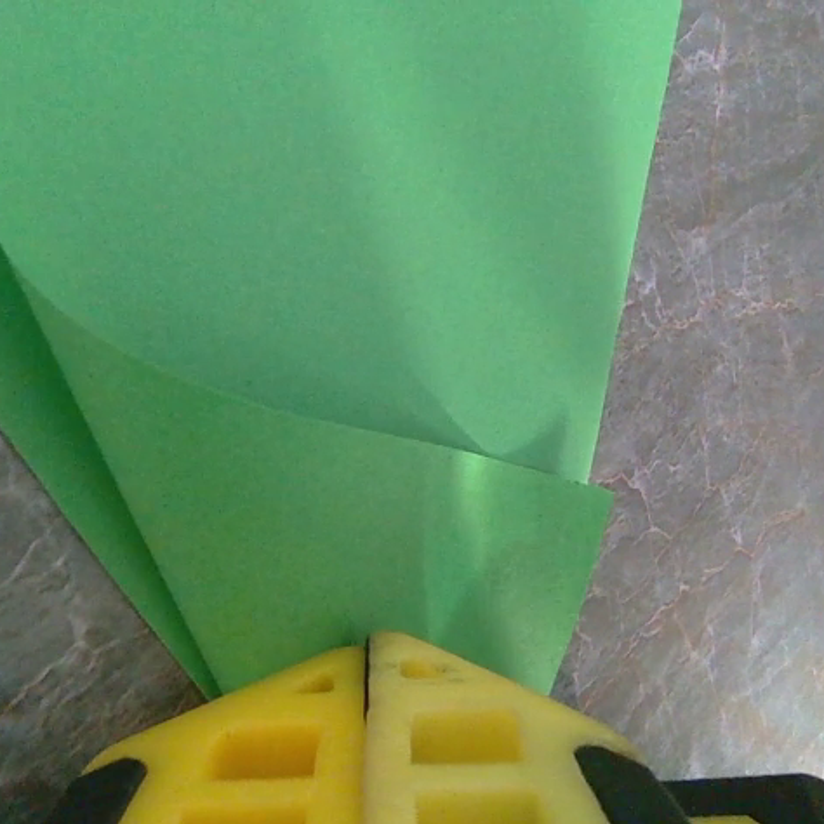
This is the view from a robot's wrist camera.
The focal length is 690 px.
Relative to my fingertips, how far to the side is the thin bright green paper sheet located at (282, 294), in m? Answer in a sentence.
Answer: Measured sideways from the fingers, the position of the thin bright green paper sheet located at (282, 294) is 0.012 m to the left.
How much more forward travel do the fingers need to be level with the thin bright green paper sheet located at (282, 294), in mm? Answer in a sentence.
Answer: The axial distance from the jaws to the thin bright green paper sheet located at (282, 294) is 10 mm.
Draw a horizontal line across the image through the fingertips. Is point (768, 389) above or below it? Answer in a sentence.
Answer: In the image, point (768, 389) is above the fingertips.
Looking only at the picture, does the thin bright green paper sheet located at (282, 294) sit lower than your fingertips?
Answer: No.
